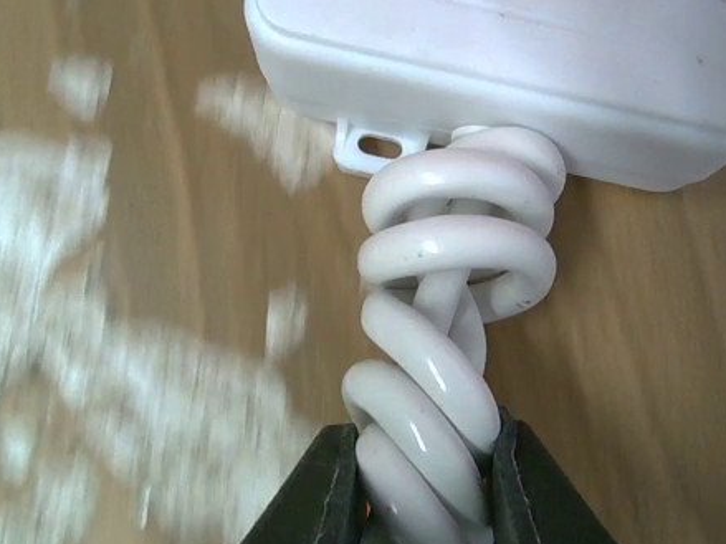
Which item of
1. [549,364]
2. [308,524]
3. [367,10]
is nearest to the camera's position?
[308,524]

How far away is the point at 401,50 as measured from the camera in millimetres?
89

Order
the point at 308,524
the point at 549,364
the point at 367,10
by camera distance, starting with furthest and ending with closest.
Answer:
the point at 549,364
the point at 367,10
the point at 308,524

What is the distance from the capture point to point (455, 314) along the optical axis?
9.4cm

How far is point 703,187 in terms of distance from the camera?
0.114 metres

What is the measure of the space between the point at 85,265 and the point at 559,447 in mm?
88

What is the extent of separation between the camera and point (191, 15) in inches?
4.75

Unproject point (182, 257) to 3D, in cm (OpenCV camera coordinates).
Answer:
(-3.1, -0.3, 11.6)

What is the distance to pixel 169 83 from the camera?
0.391ft

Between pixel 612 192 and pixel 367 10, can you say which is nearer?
pixel 367 10

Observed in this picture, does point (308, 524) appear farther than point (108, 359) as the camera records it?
No

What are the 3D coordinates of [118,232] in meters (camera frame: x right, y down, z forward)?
(-0.042, -0.007, 0.116)

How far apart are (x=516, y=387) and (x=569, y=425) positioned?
11 mm

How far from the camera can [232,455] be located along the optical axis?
11.2 cm

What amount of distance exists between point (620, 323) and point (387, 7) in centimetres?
6.7

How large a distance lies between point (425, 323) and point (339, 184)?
1.53 inches

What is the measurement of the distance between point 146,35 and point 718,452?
127 mm

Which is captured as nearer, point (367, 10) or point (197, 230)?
point (367, 10)

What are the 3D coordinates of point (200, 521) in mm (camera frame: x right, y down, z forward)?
(-26, 41, 110)

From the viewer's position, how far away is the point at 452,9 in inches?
3.49

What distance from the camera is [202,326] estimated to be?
11.4cm

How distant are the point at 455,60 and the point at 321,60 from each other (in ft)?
0.063

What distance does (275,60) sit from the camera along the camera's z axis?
96 mm
